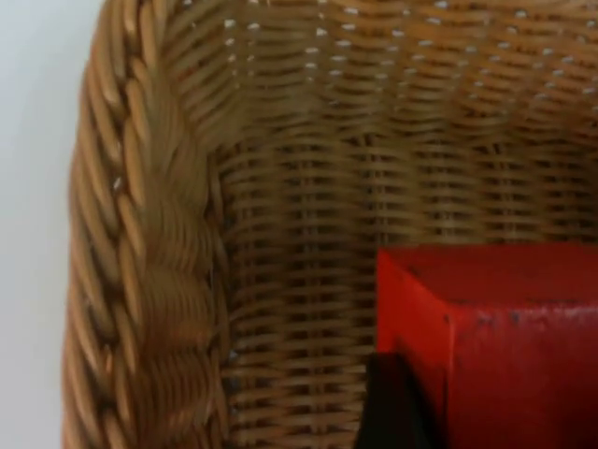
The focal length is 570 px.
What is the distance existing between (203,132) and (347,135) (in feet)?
0.17

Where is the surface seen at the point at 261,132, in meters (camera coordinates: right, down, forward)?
(-0.013, -0.033, 0.184)

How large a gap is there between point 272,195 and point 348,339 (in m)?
0.05

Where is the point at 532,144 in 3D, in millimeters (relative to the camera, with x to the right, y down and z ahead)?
(82, -32, 205)

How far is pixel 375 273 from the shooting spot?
0.18 metres

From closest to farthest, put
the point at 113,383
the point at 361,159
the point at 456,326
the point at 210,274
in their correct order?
1. the point at 456,326
2. the point at 113,383
3. the point at 210,274
4. the point at 361,159

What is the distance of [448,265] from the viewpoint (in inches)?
4.54

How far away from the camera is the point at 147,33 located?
0.416ft

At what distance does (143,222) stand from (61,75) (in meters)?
0.10

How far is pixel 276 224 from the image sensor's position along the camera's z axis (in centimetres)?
18.1

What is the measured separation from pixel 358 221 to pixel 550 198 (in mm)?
71

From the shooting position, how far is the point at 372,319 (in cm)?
18.2

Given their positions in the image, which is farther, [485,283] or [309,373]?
[309,373]

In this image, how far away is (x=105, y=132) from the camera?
0.12 metres

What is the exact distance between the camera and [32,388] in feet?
0.56

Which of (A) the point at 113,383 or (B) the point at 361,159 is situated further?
(B) the point at 361,159

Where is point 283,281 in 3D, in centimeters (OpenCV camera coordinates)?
(-0.6, 1.4, 17.8)

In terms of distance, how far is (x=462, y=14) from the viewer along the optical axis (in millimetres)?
155

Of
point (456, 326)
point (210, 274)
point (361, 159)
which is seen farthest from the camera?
point (361, 159)

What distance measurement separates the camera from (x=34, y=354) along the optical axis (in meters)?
0.17

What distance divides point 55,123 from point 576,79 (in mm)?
166

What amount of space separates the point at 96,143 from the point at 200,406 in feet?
0.25

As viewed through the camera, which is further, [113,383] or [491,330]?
[113,383]
